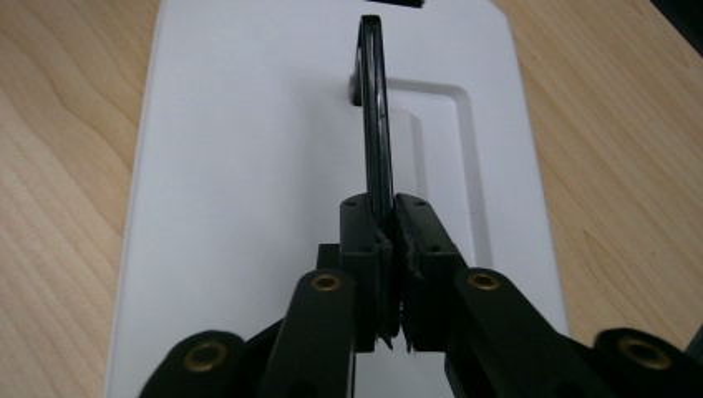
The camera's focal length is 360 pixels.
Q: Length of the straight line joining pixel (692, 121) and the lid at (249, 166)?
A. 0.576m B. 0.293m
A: B
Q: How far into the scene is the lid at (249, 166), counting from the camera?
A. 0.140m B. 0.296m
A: A
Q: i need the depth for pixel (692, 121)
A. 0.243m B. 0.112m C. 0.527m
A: A
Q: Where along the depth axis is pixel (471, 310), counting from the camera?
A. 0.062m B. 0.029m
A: A
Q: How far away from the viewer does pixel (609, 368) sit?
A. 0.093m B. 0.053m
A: B
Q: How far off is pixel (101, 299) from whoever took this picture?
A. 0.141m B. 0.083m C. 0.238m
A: A
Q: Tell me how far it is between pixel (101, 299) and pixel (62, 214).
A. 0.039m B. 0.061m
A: A
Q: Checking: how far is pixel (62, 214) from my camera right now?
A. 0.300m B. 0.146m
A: B
